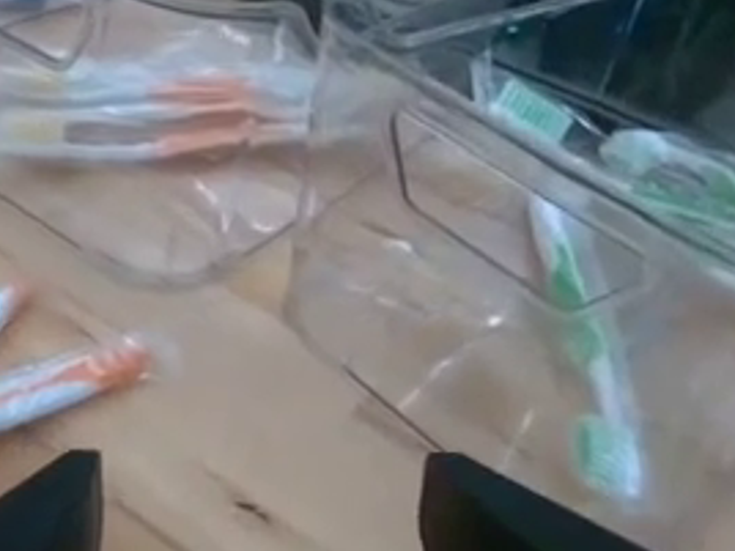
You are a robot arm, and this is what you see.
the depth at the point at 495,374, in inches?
Roughly 11.8 inches.

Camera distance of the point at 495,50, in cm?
Its depth is about 37.1 centimetres.

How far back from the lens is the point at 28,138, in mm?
Roughly 333 millimetres from the viewpoint.

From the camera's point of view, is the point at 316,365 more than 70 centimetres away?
no

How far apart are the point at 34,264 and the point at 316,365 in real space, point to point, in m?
Best guess: 0.104 metres.

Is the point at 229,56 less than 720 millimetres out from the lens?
yes

